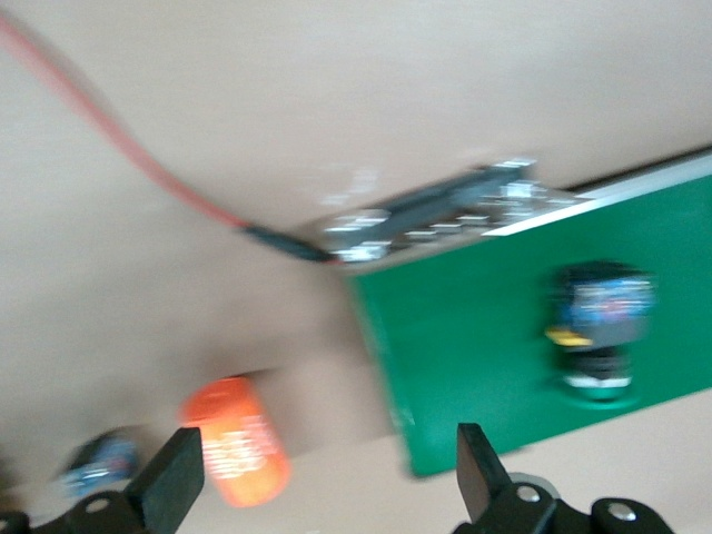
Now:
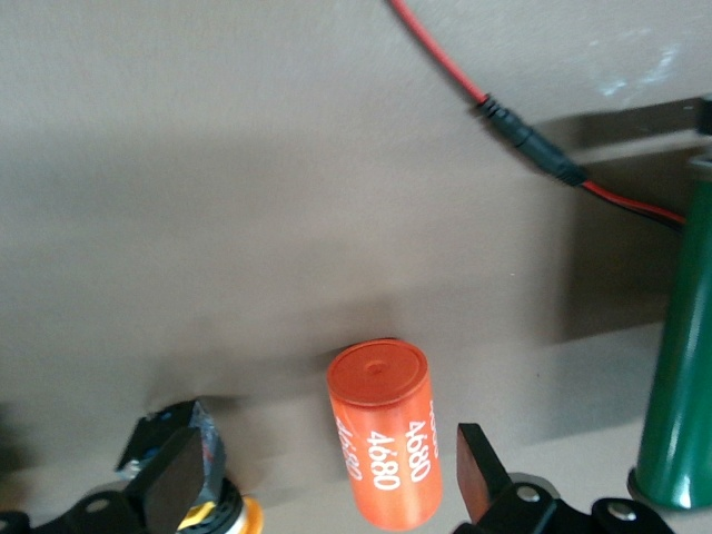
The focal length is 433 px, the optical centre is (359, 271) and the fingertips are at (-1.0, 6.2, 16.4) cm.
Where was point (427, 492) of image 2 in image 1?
[269, 476]
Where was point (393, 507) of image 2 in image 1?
[241, 490]
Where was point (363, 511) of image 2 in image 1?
[223, 495]
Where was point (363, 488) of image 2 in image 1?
[217, 479]
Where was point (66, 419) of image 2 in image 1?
[34, 451]
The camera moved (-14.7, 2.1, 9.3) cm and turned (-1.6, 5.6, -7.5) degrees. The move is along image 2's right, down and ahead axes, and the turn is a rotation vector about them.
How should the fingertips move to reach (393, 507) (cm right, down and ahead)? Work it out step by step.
Same point in image 1: (241, 490)
Lens distortion: small
Without the rotation = (241, 490) rotated by (1.6, -5.6, 7.5) degrees = (168, 462)
Parallax in x = 168 − 393 = -225 px
Pixels from centre = 168 − 359 = -191 px
Depth = (focal length × move right − pixels from centre × move ahead) ÷ parallax = (433 × (-14.7) − (-191) × 9.3) ÷ (-225) = (-6365.1 − (-1776.3)) ÷ (-225) = -4588.8 ÷ (-225) = 20.4 cm
Right of the camera = (x − centre x) × depth ÷ focal length = (393 − 359) × 20.4 ÷ 433 = 1.6 cm
Down from the camera = (y − centre y) × depth ÷ focal length = (507 − 271) × 20.4 ÷ 433 = 11.1 cm
From the fingertips = (right, down, depth) − fingertips = (1.6, 11.1, 20.4) − (-1.0, 6.2, 16.4) = (2.6, 4.9, 4.0) cm
Would the fingertips close on that exact spot? no
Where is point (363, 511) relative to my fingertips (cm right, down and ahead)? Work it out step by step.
Same point in image 1: (223, 495)
Lens distortion: small
Without the rotation = (223, 495) rotated by (1.6, -5.6, 7.5) degrees = (149, 466)
Parallax in x = 149 − 363 = -214 px
Pixels from centre = 149 − 359 = -210 px
Depth = (focal length × move right − pixels from centre × move ahead) ÷ parallax = (433 × (-14.7) − (-210) × 9.3) ÷ (-214) = (-6365.1 − (-1953)) ÷ (-214) = -4412.1 ÷ (-214) = 20.6 cm
Right of the camera = (x − centre x) × depth ÷ focal length = (363 − 359) × 20.6 ÷ 433 = 0.2 cm
Down from the camera = (y − centre y) × depth ÷ focal length = (511 − 271) × 20.6 ÷ 433 = 11.4 cm
From the fingertips = (right, down, depth) − fingertips = (0.2, 11.4, 20.6) − (-1.0, 6.2, 16.4) = (1.2, 5.2, 4.2) cm
Would the fingertips close on that exact spot? no
